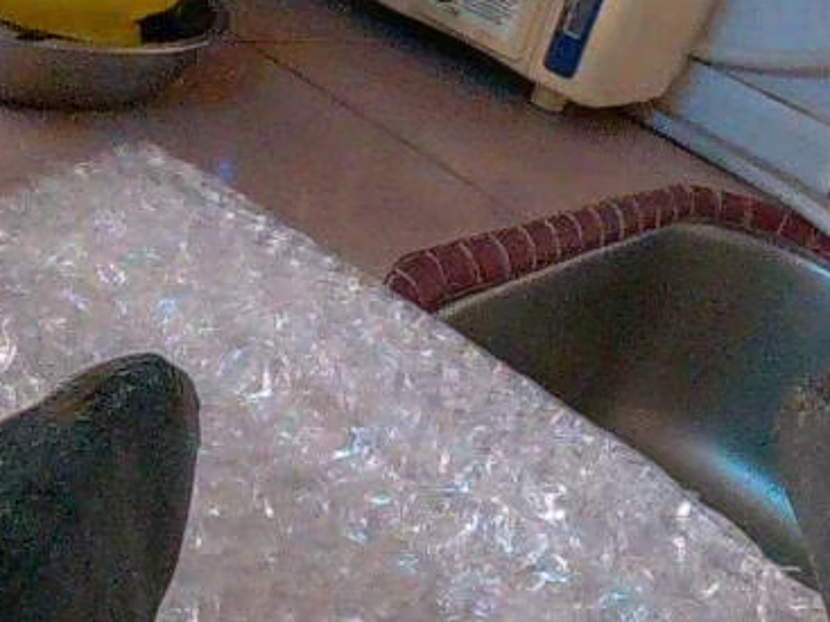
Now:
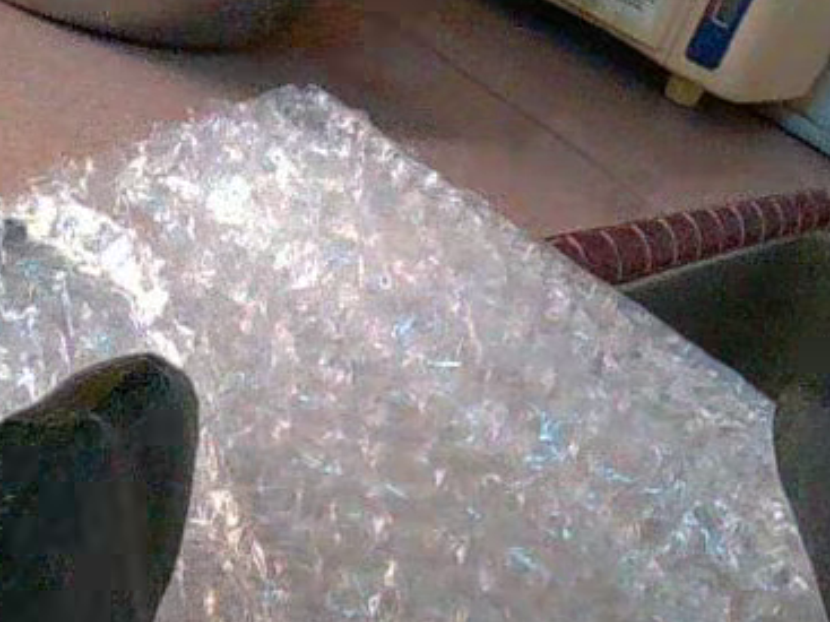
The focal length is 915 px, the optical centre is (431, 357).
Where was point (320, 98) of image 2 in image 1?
[153, 155]
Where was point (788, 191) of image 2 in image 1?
[647, 188]
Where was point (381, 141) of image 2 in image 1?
[208, 191]
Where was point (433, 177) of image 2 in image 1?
[260, 223]
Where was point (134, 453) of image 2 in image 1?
on the gripper
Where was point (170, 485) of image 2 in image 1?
on the gripper
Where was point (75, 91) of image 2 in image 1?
out of view
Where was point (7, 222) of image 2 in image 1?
out of view
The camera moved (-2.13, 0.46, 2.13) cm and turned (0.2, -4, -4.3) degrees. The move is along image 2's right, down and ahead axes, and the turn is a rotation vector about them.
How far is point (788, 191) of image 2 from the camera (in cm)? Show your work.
Same point in image 1: (647, 188)
Lens distortion: small
Corrected for the turn = (647, 188) rotated by (-0.2, 4, 4.3) degrees = (728, 207)
Shift in x = 728 - 788 = -60 px
Pixels from centre = 728 - 431 = 297 px
Depth = (focal length * move right - pixels from centre * move ahead) / shift = (915 * (-2.13) - 297 * 2.13) / (-60) = (-1948.95 - 632.61) / (-60) = -2581.56 / (-60) = 43.0 cm
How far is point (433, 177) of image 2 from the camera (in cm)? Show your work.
Same point in image 1: (260, 223)
Lens distortion: small
Corrected for the turn = (260, 223) rotated by (-0.2, 4, 4.3) degrees = (336, 218)
Shift in x = 336 - 433 = -97 px
Pixels from centre = 336 - 431 = -95 px
Depth = (focal length * move right - pixels from centre * move ahead) / shift = (915 * (-2.13) - (-95) * 2.13) / (-97) = (-1948.95 - (-202.35)) / (-97) = -1746.6 / (-97) = 18.0 cm
